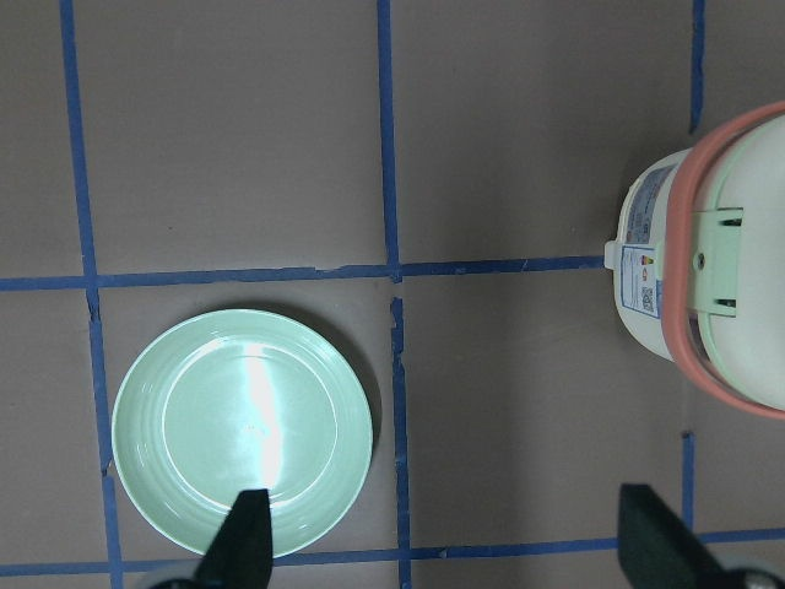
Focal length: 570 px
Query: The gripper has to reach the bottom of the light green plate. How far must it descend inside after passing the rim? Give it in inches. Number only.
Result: 0.5
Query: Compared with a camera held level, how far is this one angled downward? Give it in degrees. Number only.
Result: 84
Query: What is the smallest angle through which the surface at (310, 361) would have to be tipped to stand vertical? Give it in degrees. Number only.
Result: 81
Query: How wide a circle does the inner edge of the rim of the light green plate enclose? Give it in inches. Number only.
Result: 7.6
